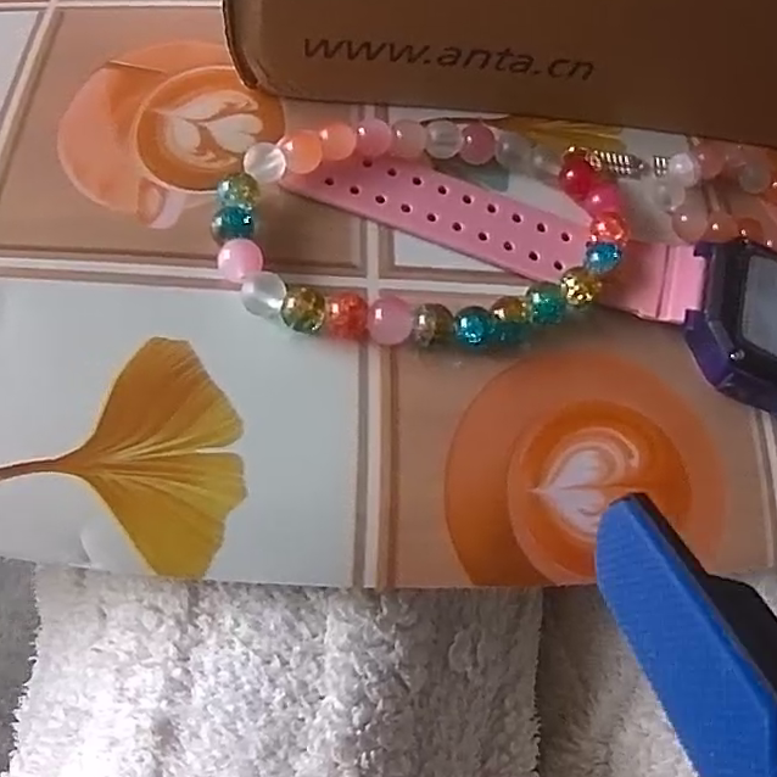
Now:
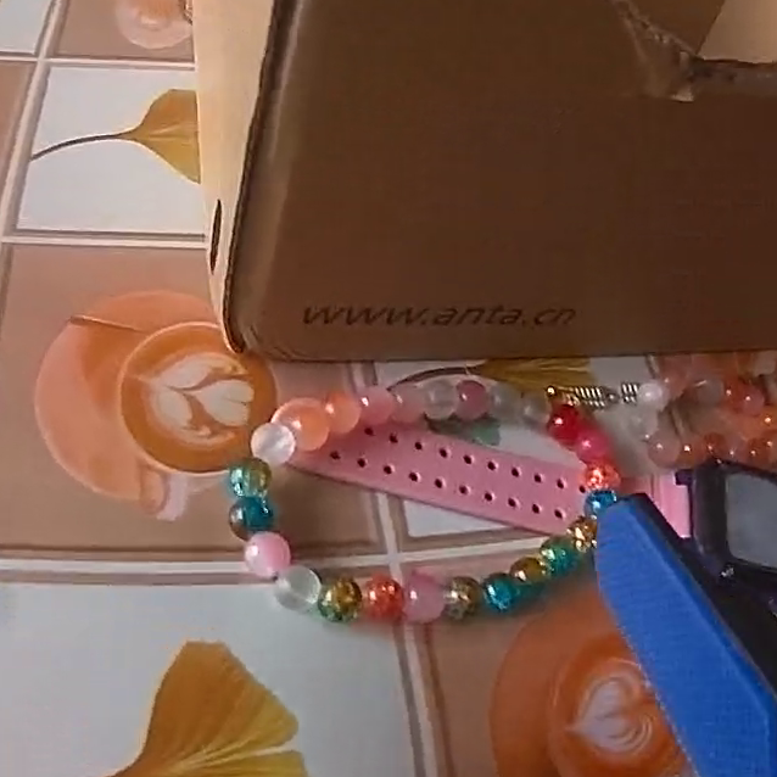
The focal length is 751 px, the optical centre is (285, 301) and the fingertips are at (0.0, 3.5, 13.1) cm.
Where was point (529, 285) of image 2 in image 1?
[537, 33]
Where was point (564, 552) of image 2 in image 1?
[552, 298]
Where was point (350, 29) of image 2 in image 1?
out of view
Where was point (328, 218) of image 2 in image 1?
out of view
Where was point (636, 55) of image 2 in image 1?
out of view
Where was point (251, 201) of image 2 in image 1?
out of view
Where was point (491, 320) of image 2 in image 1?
[500, 66]
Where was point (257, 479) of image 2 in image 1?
[242, 192]
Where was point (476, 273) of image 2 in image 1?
[477, 14]
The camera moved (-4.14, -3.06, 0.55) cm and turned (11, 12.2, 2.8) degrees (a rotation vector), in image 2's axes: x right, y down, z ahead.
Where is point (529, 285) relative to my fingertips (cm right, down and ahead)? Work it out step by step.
Same point in image 1: (537, 33)
Lens distortion: large, but it mostly cancels out here
Corrected for the turn = (537, 33) rotated by (-11, -12.2, -2.8) degrees = (352, 188)
Disparity in x = 352 - 529 = -177 px
Pixels from centre = 352 - 285 = 67 px
Depth = (focal length × move right - pixels from centre × move ahead) / disparity = (751 × (-4.14) - 67 × 0.55) / (-177) = (-3109.14 - 36.85) / (-177) = -3145.99 / (-177) = 17.8 cm
Right of the camera ≈ 6.0 cm
Down from the camera ≈ -0.4 cm
From the fingertips = (right, down, depth) - fingertips = (6.0, -0.4, 17.8) - (0.0, 3.5, 13.1) = (6.0, -3.9, 4.7) cm
If I closed now, would that point be between the fingertips? no
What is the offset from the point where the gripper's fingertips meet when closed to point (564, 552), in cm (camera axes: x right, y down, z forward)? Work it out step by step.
Same point in image 1: (552, 298)
Lens distortion: too large to triangulate
Depth ≈ 16.5 cm
Right of the camera ≈ 6.7 cm
Down from the camera ≈ 6.1 cm
From the fingertips = (right, down, depth) - fingertips = (6.7, 6.1, 16.5) - (0.0, 3.5, 13.1) = (6.7, 2.6, 3.4) cm
If I closed now, would that point be between the fingertips? no
